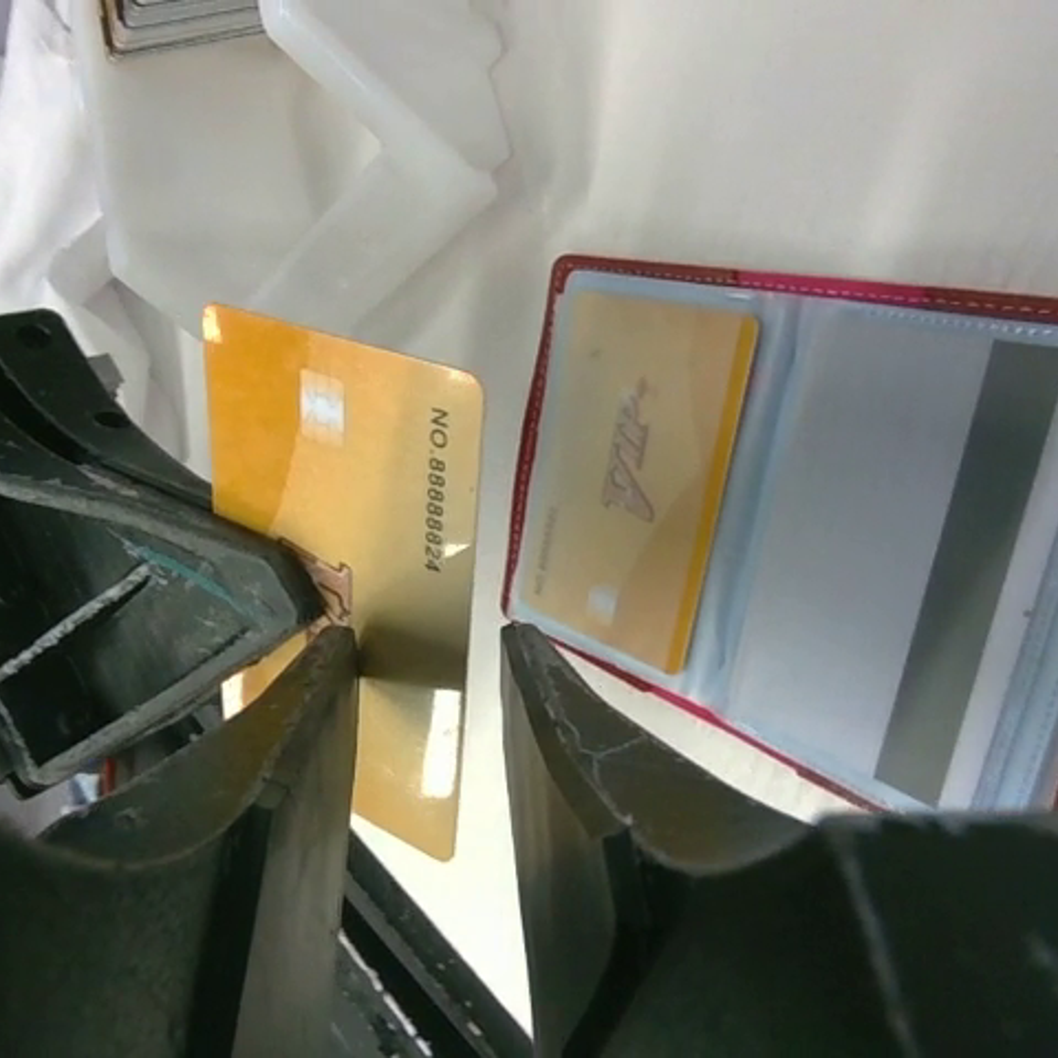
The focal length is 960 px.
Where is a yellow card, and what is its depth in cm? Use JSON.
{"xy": [651, 362], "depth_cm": 22.7}
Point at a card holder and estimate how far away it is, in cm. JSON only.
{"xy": [911, 571], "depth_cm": 18.0}
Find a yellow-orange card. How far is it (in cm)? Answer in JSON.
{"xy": [340, 419], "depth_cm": 13.9}
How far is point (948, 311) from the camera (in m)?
0.176
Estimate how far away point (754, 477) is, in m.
0.208
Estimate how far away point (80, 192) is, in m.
0.478
